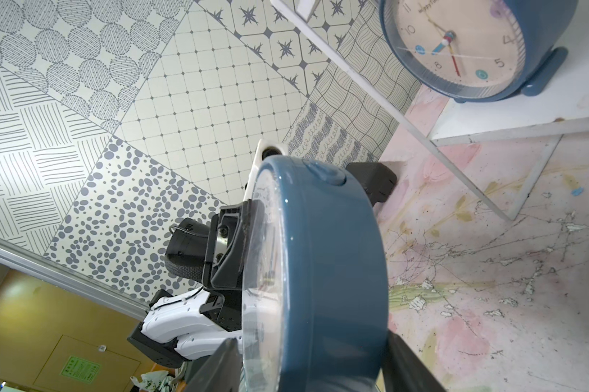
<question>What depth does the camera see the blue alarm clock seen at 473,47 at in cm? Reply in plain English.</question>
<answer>Looks like 17.6 centimeters.</answer>
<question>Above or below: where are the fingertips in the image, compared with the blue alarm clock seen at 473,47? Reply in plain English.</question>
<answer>The fingertips appear below the blue alarm clock seen at 473,47 in the image.</answer>
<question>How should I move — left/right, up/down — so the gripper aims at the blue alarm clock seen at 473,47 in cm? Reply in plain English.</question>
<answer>Translate 11.9 centimeters to the right and 10.9 centimeters up.</answer>
